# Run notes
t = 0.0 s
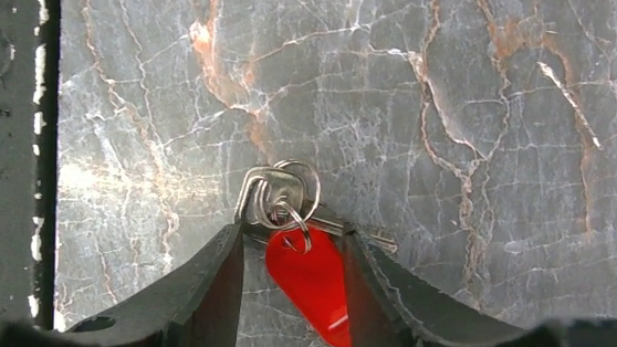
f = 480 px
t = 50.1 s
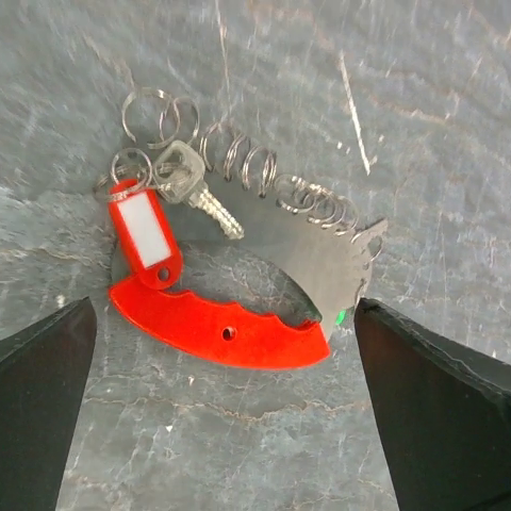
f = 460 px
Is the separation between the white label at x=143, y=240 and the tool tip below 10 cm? Yes.
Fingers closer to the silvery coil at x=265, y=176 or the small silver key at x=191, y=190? The small silver key.
